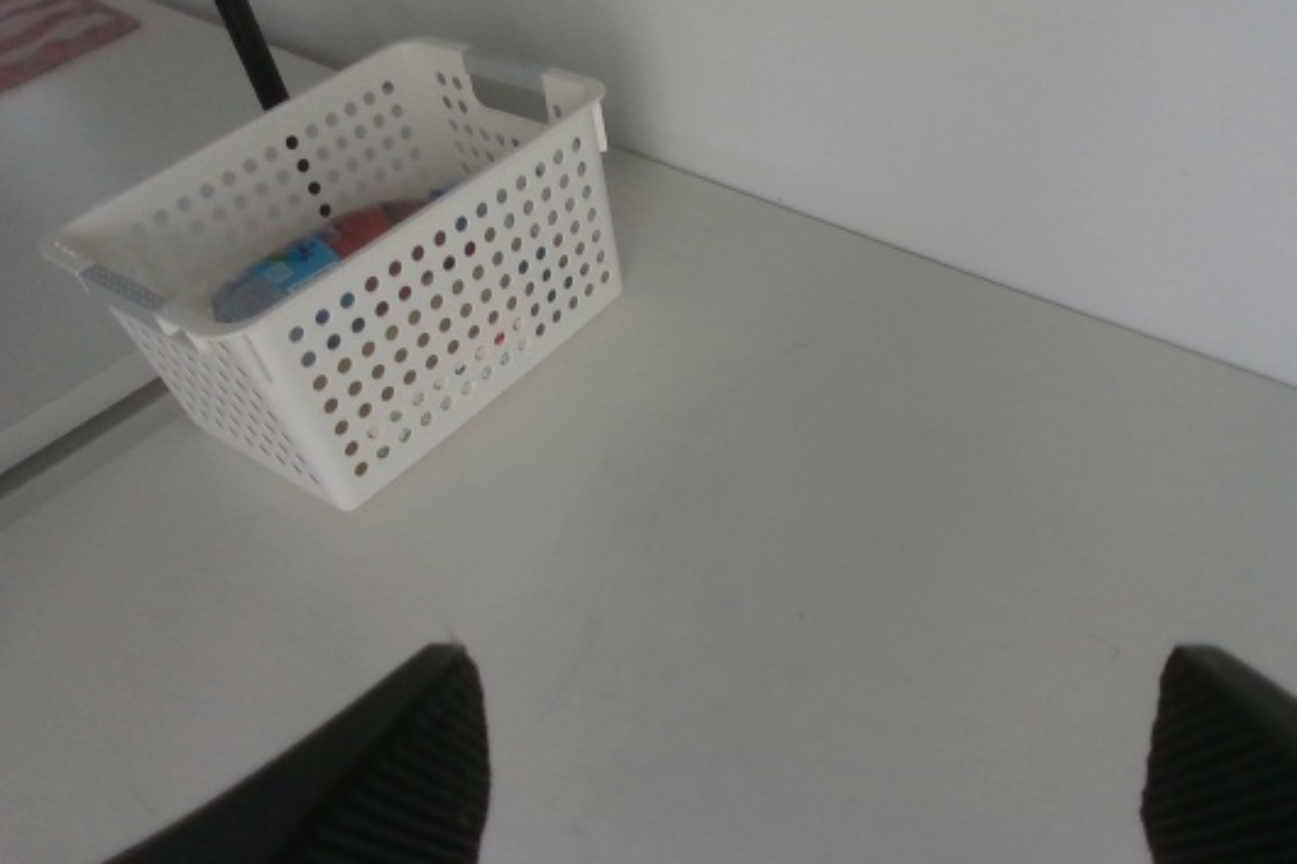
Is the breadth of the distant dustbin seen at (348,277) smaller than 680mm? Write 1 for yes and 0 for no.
1

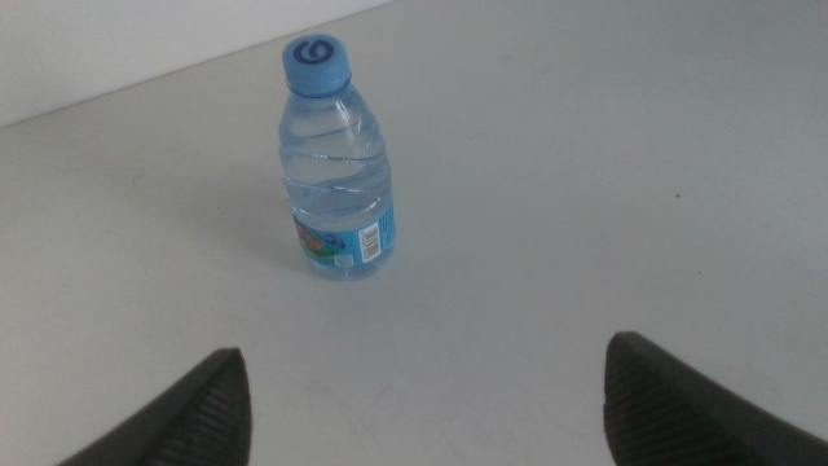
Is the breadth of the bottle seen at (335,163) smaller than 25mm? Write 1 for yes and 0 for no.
0

